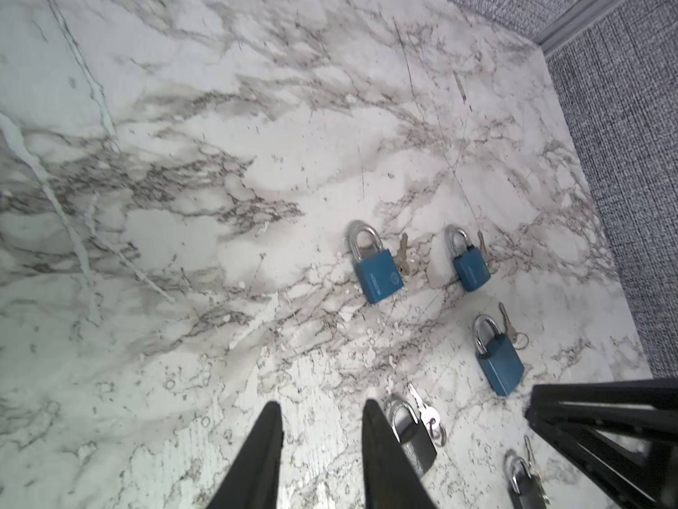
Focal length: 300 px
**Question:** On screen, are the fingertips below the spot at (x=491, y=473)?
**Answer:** No

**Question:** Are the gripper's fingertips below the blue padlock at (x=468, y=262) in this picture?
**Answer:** Yes

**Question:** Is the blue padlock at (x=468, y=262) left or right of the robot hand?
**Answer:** right

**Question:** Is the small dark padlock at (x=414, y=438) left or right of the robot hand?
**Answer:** right

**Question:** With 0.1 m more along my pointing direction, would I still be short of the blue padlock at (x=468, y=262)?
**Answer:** Yes

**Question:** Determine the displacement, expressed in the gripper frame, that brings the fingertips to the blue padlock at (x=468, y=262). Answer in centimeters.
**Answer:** right 15.6, then down 6.8, then forward 20.9

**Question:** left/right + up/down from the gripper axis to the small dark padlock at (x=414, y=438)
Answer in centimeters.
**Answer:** right 7.4, then down 14.3

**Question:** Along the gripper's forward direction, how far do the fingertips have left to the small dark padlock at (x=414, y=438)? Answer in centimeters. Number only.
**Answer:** 8.5

